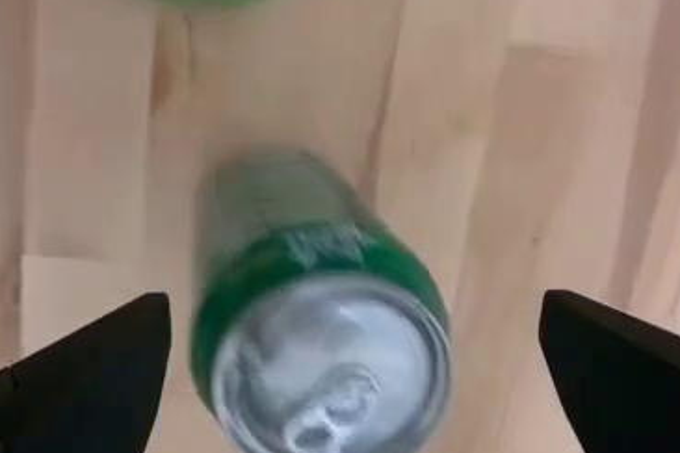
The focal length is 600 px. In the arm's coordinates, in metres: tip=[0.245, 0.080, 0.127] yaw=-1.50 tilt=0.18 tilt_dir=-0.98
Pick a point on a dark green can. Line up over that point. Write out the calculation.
Dark green can: at (320, 335)
Spot straight below the gripper: (346, 282)
Error right in the picture ~ -0.005 m
Error up in the picture ~ -0.012 m
Picture right, in the arm's axes = (cos(yaw), sin(yaw)) = (cos(-1.50), sin(-1.50)) = (0.071, -0.997)
Picture up, in the arm's axes = (-sin(yaw), cos(yaw)) = (0.997, 0.071)
Move = error right * picture right + error up * picture up = -0.005 * (0.071, -0.997) + (-0.012) * (0.997, 0.071) = (-0.012, 0.004) m
Goal = tip + move = (0.245, 0.080) + (-0.012, 0.004) = (0.233, 0.084) m
Distance to move = sqrt((-0.012)**2 + 0.004**2) = 0.013 m
Lined up before moving (within 0.02 m)? 0.013 < 0.02, so yes
